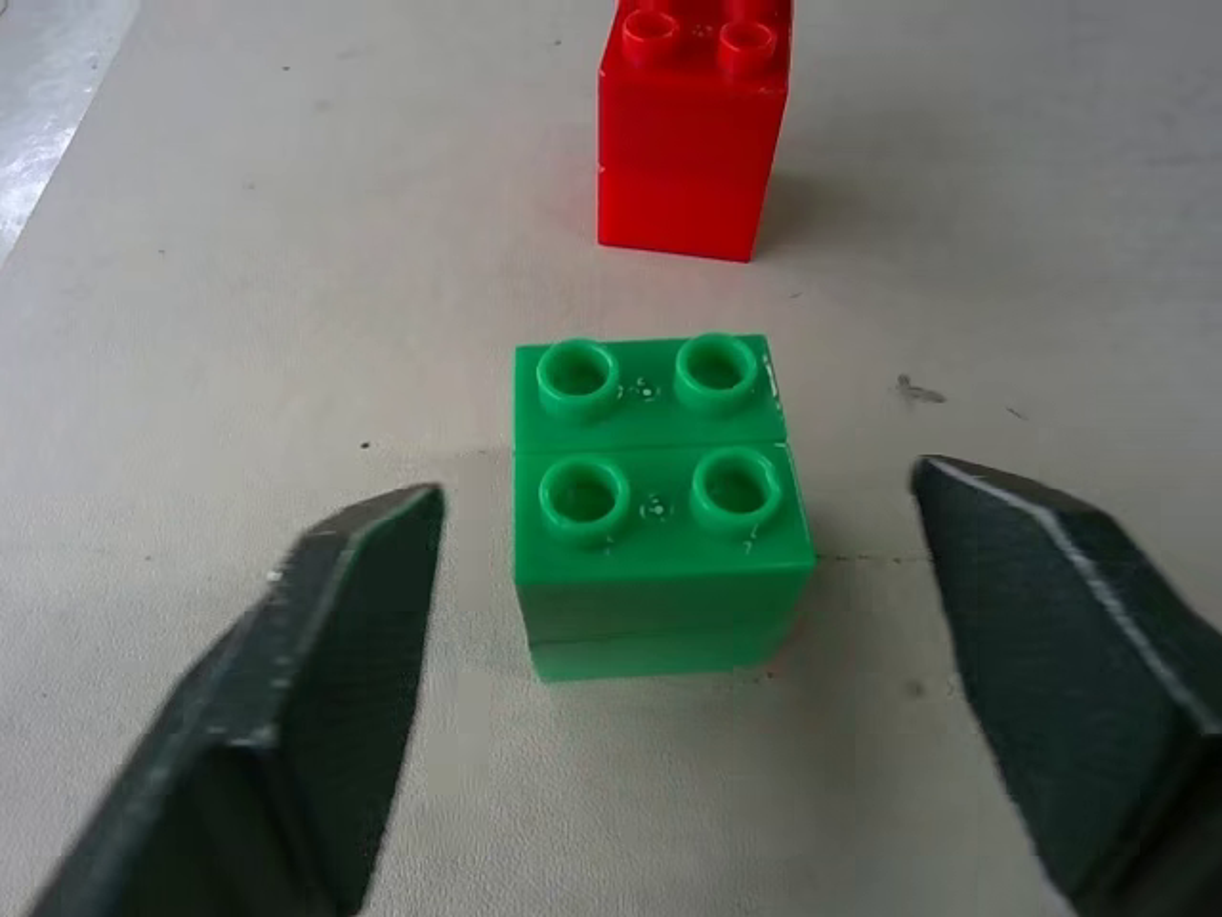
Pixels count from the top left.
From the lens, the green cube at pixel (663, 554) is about 83 millimeters away.
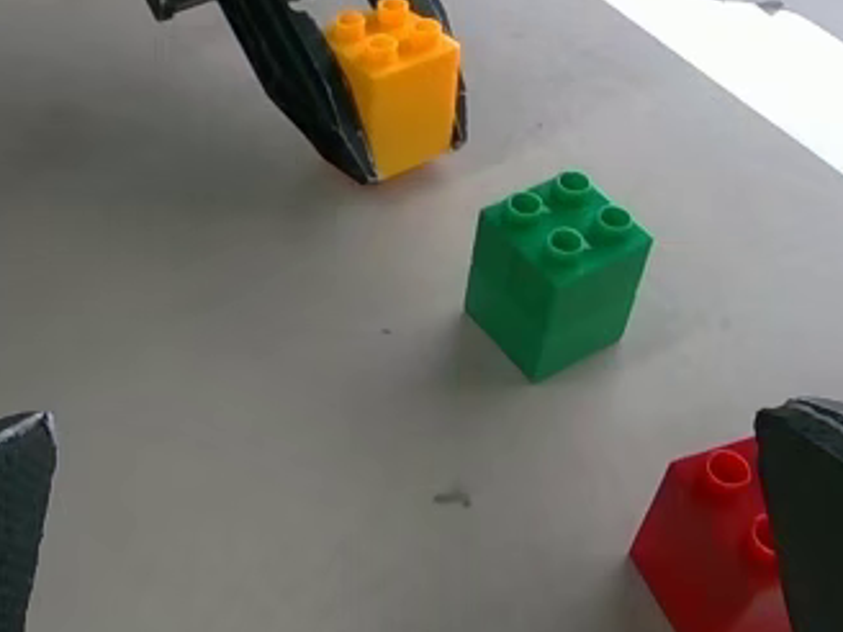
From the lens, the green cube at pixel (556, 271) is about 232 millimeters away.
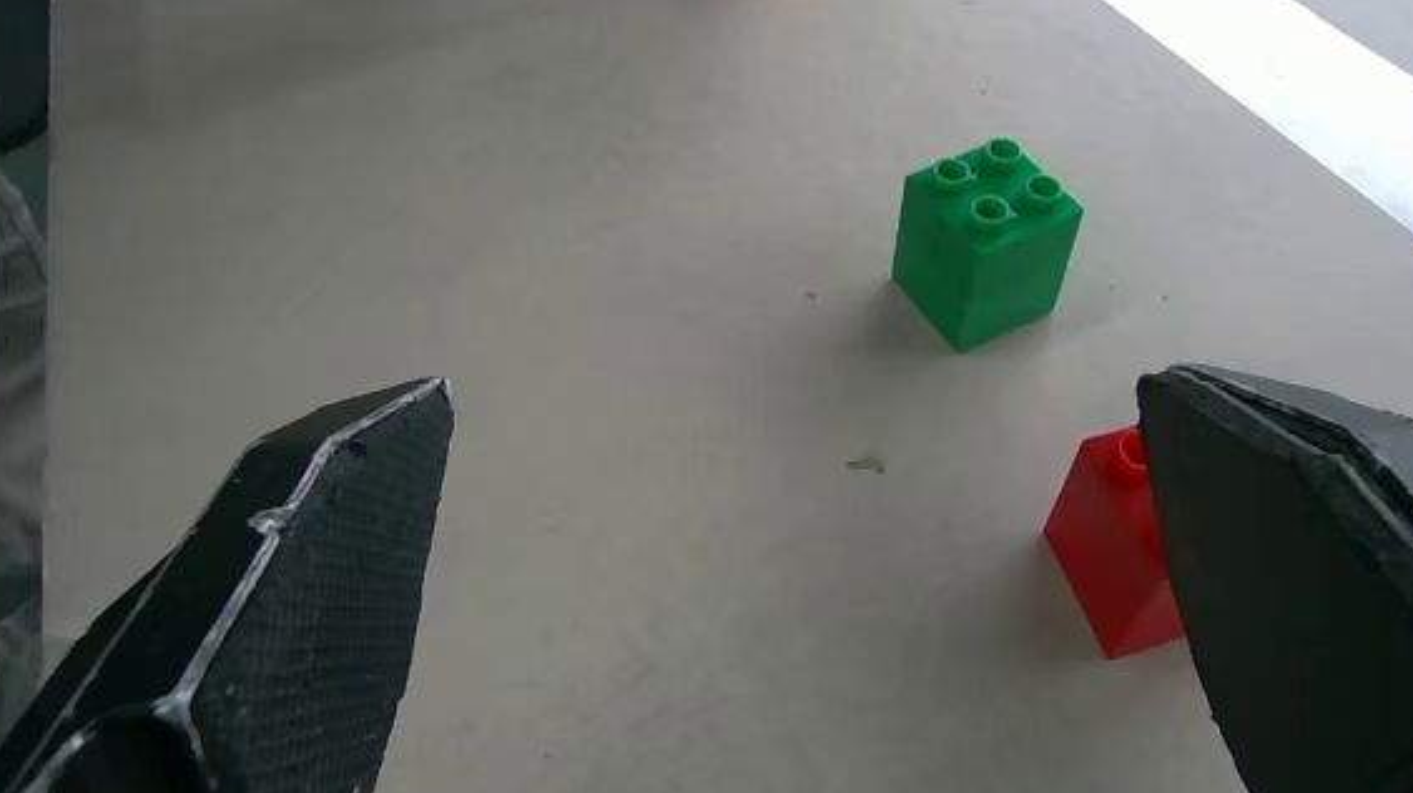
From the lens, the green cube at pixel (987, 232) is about 220 millimeters away.
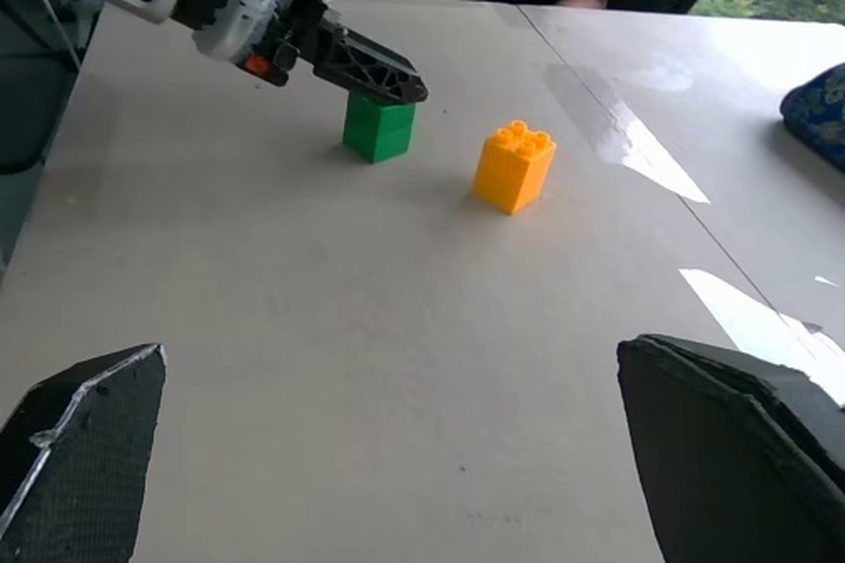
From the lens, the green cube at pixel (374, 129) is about 386 millimeters away.
